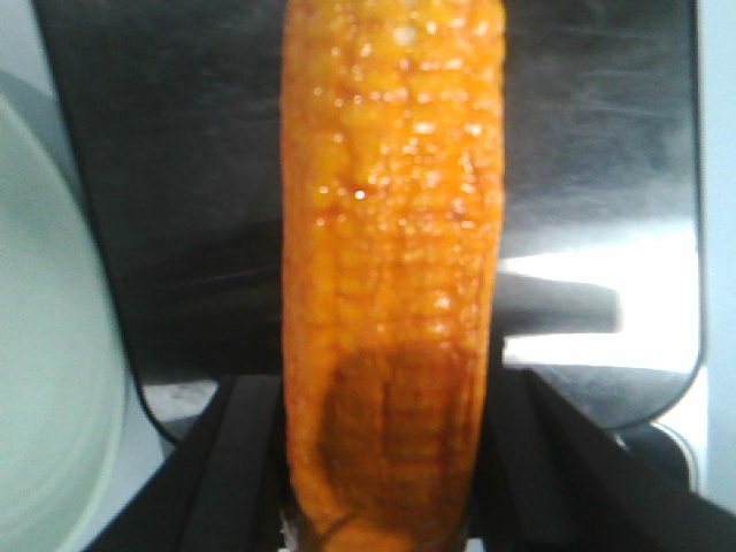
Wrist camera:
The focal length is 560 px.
corn position in the image = column 390, row 229
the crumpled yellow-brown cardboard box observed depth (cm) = crumpled yellow-brown cardboard box not visible
